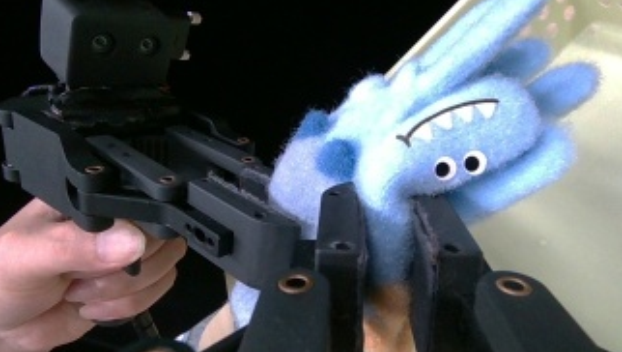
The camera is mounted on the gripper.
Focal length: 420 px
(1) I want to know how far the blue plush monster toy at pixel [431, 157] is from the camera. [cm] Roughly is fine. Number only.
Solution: 9
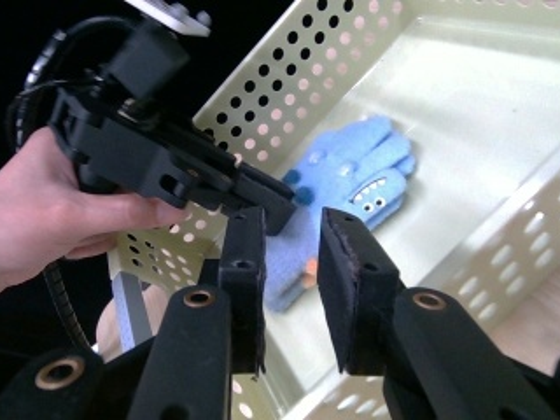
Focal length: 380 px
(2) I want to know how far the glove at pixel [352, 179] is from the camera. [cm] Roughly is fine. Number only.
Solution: 23
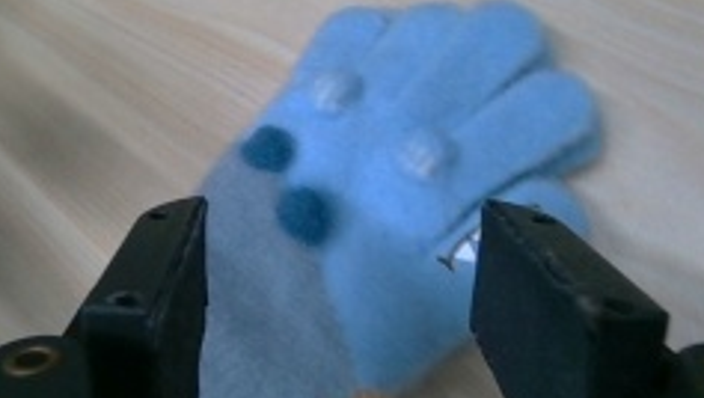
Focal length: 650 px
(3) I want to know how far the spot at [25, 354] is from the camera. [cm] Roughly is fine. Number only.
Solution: 7
